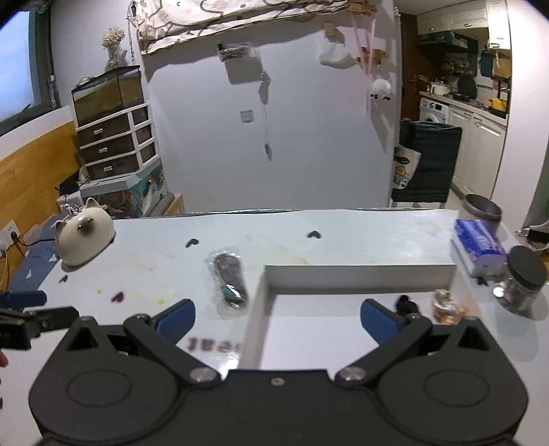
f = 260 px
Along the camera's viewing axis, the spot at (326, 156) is 111.6 centimeters out.
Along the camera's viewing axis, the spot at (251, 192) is 125.0 centimeters out.
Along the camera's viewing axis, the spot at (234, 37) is 79.9 centimeters out.
